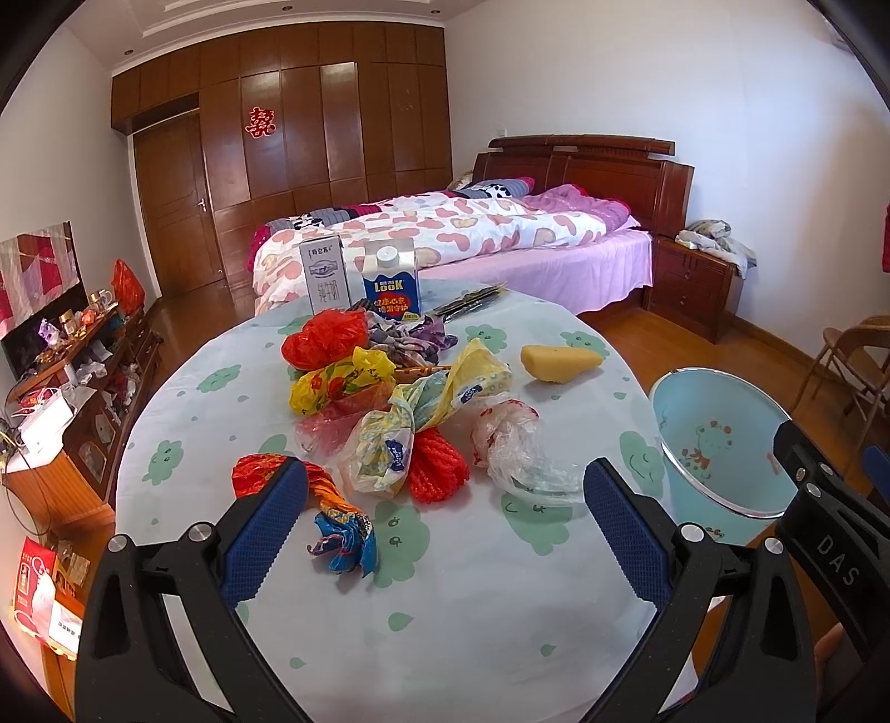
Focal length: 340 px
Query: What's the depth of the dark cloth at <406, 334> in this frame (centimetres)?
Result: Approx. 37 centimetres
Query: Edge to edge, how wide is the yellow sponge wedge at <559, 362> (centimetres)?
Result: Approx. 4 centimetres
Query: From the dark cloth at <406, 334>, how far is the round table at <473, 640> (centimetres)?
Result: Approx. 29 centimetres
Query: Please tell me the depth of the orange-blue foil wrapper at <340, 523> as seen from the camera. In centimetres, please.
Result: Approx. 18 centimetres
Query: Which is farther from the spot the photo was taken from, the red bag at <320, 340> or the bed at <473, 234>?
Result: The bed
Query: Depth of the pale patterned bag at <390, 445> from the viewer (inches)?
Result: Approx. 9 inches
